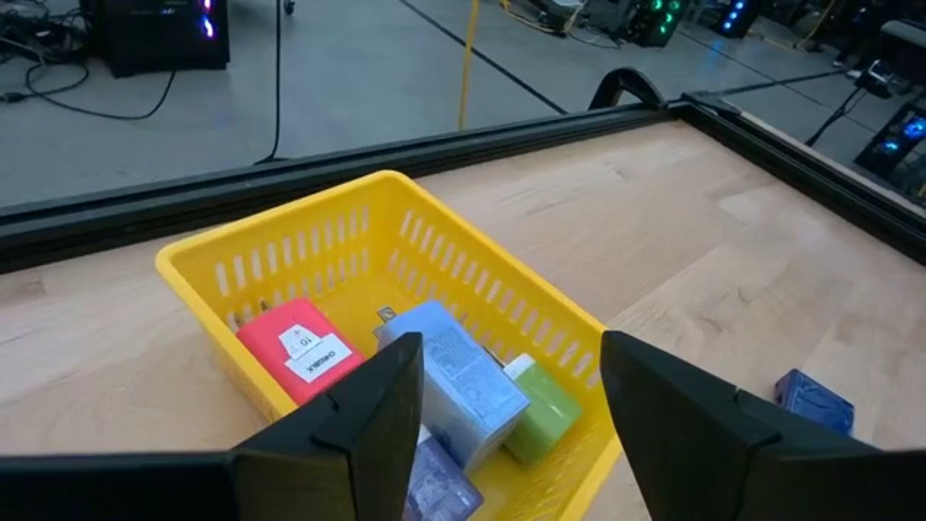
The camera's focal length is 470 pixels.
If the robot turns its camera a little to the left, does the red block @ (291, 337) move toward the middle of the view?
Yes

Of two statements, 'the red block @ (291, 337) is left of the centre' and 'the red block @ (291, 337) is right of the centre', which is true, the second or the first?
The first

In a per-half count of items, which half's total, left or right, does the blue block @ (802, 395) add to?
Right

